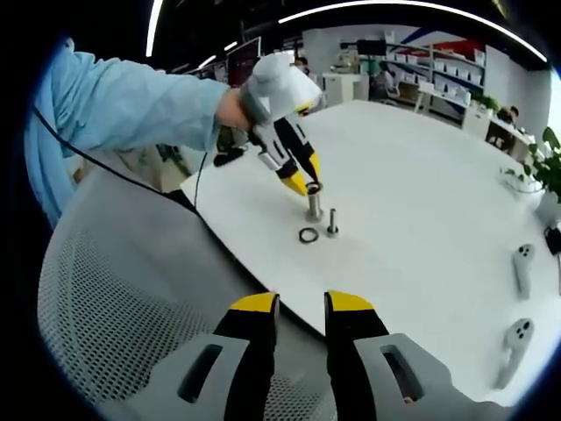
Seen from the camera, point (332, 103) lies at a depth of 314 cm.
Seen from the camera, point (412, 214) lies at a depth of 32 cm.
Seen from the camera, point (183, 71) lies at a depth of 320 cm.
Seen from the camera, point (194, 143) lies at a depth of 22 cm.
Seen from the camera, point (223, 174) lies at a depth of 53 cm.
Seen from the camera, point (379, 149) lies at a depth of 51 cm.
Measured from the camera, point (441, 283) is 21 cm away.
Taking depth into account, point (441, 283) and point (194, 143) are 43 cm apart.
